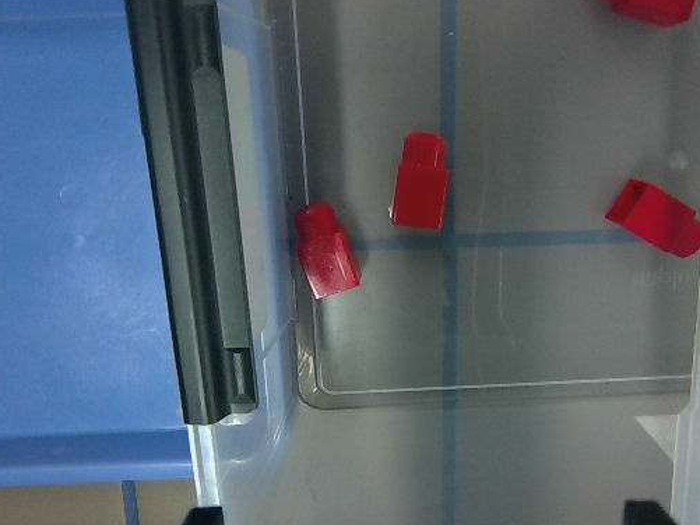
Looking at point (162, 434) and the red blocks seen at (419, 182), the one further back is point (162, 434).
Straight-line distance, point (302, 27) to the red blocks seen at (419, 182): 12.2 centimetres.
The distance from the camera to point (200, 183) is 26.1 centimetres.
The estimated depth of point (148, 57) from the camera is 24.7 centimetres.
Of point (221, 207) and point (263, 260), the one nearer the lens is point (221, 207).
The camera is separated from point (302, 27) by 40.7 centimetres.
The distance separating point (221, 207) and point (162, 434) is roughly 26.0 centimetres.
